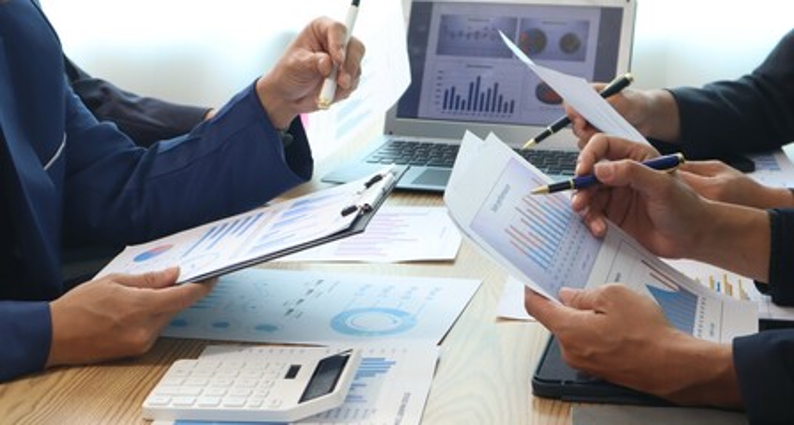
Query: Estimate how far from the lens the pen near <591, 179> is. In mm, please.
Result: I'd say 1247 millimeters.
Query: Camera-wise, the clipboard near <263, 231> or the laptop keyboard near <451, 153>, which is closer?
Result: The nearer one is the clipboard.
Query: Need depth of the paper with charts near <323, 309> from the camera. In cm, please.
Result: Its depth is about 125.3 centimeters.
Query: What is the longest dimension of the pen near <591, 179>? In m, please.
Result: I'd put the pen near <591, 179> at 0.135 meters.
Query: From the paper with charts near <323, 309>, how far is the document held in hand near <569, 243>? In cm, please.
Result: 21.8 centimeters or so.
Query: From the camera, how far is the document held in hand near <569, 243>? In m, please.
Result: It's 1.218 meters away.
